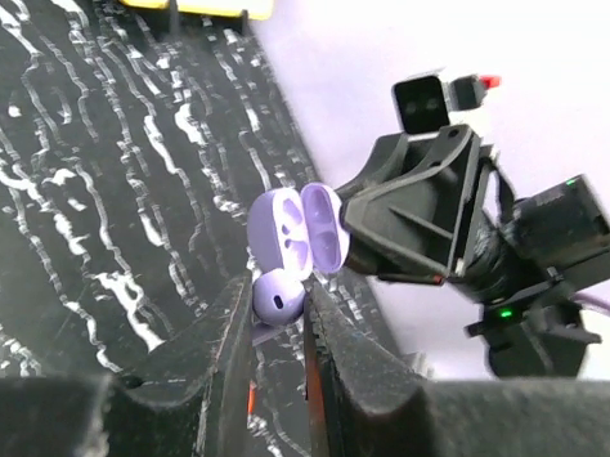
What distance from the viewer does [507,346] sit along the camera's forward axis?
0.377m

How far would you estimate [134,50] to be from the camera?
430 millimetres

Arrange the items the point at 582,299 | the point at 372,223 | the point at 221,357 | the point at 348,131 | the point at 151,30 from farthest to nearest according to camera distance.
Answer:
the point at 348,131
the point at 151,30
the point at 582,299
the point at 372,223
the point at 221,357

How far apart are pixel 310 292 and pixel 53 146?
265 millimetres

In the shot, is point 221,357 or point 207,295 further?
point 207,295

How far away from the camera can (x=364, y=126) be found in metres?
0.695

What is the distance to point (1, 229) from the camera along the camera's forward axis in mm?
273

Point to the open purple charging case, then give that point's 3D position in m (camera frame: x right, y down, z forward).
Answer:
(300, 227), at (-0.003, -0.001, 0.262)

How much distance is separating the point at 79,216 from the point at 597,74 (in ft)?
1.852

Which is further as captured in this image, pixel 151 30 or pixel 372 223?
pixel 151 30

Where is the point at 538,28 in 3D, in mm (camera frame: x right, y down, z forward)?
(267, -228, 584)

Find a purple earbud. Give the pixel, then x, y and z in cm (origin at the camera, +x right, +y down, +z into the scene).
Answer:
[276, 299], at (-0.8, 2.0, 14.2)

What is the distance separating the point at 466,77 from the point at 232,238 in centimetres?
23.7

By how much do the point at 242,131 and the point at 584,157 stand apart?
40.5 centimetres

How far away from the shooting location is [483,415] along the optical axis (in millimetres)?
33

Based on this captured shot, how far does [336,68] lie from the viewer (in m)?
0.683

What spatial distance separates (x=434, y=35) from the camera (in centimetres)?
62.6

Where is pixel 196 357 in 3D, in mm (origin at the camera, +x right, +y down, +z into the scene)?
(-19, 22, 87)

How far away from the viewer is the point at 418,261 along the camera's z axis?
11.14 inches
